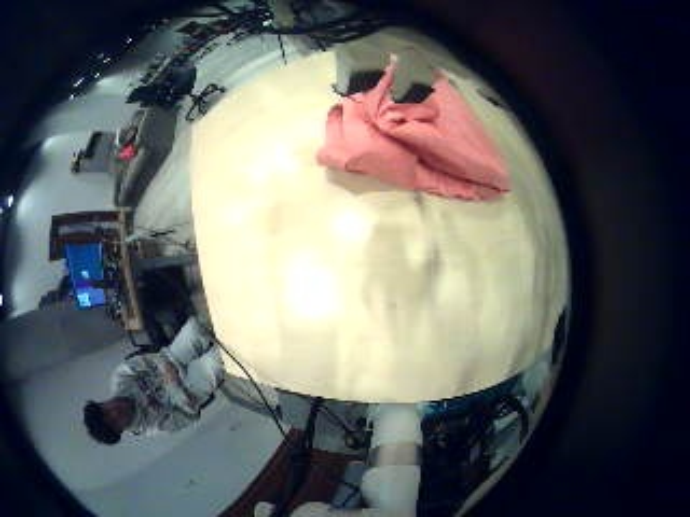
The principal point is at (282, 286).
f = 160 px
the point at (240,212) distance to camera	11.4 in.
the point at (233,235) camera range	12.1 in.
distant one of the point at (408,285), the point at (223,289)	The point at (223,289).
